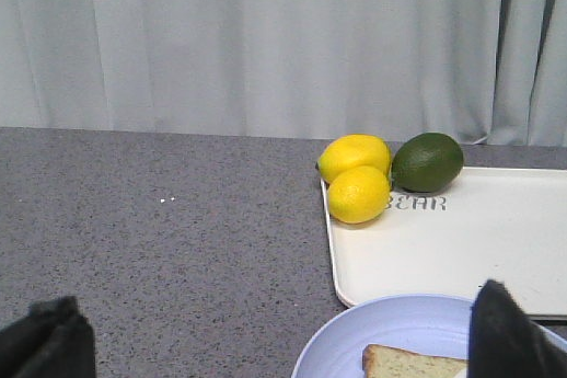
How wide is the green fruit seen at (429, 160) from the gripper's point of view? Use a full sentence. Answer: Measured across, the green fruit seen at (429, 160) comes to 3.1 inches.
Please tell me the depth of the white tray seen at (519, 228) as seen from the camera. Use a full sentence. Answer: From the lens, the white tray seen at (519, 228) is about 22.9 inches away.
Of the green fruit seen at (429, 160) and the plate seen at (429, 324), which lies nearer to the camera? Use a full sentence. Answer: For the green fruit seen at (429, 160) versus the plate seen at (429, 324), closer to the camera is the plate.
